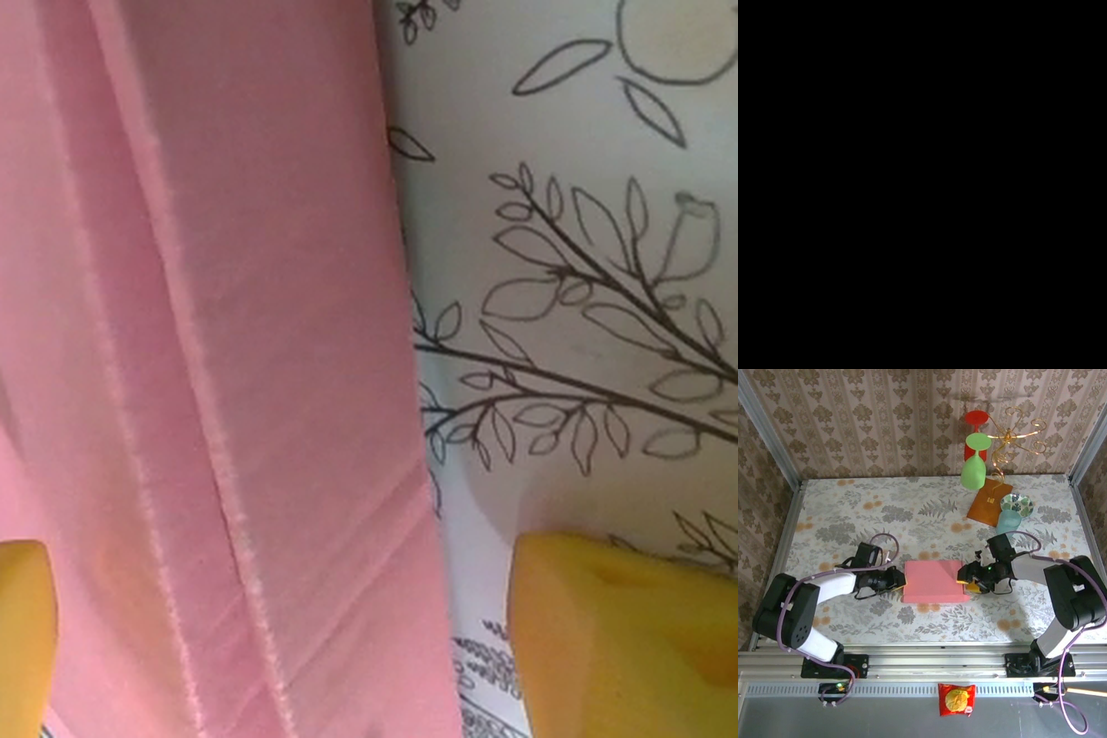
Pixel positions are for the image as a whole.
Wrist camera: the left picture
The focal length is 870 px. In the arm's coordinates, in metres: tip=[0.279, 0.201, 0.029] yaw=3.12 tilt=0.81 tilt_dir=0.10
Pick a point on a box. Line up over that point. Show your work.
Box: at (110, 157)
Spot straight below the gripper: (282, 576)
Offset right in the picture ~ -0.005 m
Offset up in the picture ~ 0.051 m
Picture right, in the arm's axes = (cos(yaw), sin(yaw)) = (cos(3.12), sin(3.12)) = (-1.000, 0.022)
Picture up, in the arm's axes = (-sin(yaw), cos(yaw)) = (-0.022, -1.000)
Move = offset right * picture right + offset up * picture up = -0.005 * (-1.000, 0.022) + 0.051 * (-0.022, -1.000) = (0.004, -0.051) m
New position = tip + move = (0.279, 0.201) + (0.004, -0.051) = (0.283, 0.150) m
Length of the move = sqrt(0.004**2 + (-0.051)**2) = 0.051 m
Lined up already (within 0.02 m)? 0.051 >= 0.02, so no
